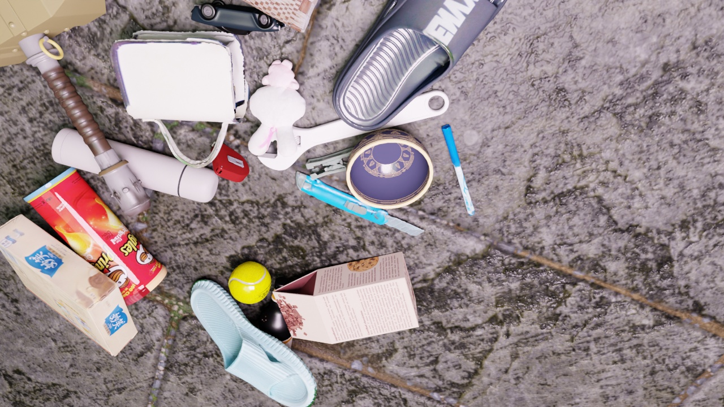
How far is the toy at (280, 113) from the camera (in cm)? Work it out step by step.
Edge pixels: (287, 59), (284, 157)
Physical size across the view ≈ 12.8 cm
Size in pixels = √((287 - 284)² + (157 - 59)²) = 98 px
Focal length ≈ 520 px
Distance = focal length × physical size / size in pixels = 520 × 12.8 / 98 = 67.9 cm
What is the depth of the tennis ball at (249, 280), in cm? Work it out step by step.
Edge pixels: (249, 261), (249, 304)
Physical size across the view ≈ 6.8 cm
Size in pixels = 304 - 261 = 43 px
Distance = focal length × physical size / size in pixels = 520 × 6.8 / 43 = 82.2 cm
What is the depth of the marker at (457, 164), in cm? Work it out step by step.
Edge pixels: (445, 124), (471, 215)
Physical size across the view ≈ 13.1 cm
Size in pixels = √((471 - 445)² + (215 - 124)²) = 95 px
Distance = focal length × physical size / size in pixels = 520 × 13.1 / 95 = 71.7 cm
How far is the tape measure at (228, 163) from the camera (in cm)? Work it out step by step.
Edge pixels: (216, 156), (246, 176)
Physical size across the view ≈ 5.1 cm
Size in pixels = √((246 - 216)² + (176 - 156)²) = 36 px
Distance = focal length × physical size / size in pixels = 520 × 5.1 / 36 = 73.7 cm
